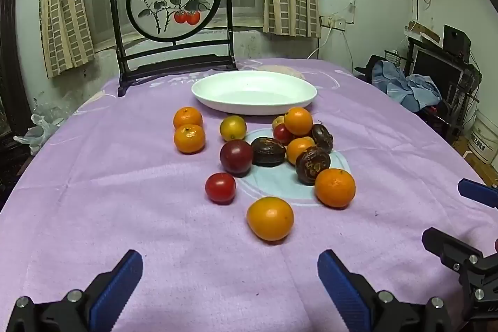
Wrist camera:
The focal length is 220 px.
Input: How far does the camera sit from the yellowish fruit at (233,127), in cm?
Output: 28.2cm
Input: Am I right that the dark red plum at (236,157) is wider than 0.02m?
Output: yes
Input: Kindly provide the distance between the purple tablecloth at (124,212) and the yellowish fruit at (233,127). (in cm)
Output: 17.5cm
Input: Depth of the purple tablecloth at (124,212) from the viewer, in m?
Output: 0.211m
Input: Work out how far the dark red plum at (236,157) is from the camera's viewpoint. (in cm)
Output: 23.1cm
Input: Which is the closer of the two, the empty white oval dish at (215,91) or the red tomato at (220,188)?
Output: the red tomato
